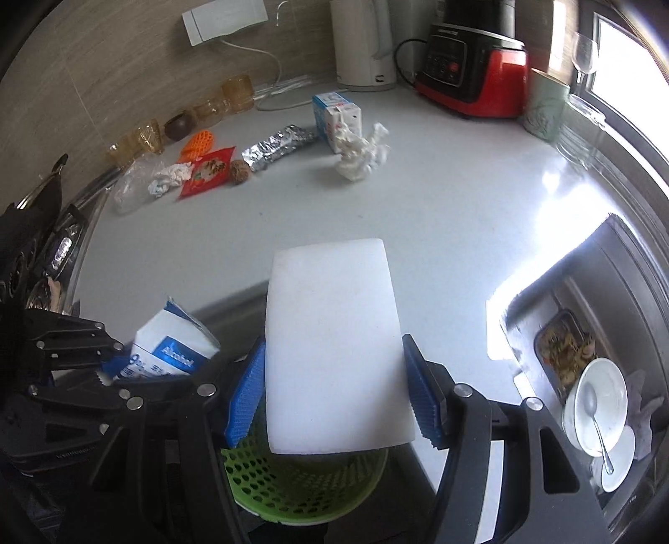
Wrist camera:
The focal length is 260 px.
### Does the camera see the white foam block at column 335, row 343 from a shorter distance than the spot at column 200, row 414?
nope

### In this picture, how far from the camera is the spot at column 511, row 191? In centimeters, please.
~25.8 cm

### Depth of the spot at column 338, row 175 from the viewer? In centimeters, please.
~30.2 cm

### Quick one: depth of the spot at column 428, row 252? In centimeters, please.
~22.4 cm

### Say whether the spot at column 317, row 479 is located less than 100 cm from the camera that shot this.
yep

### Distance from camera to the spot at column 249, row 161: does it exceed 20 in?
nope

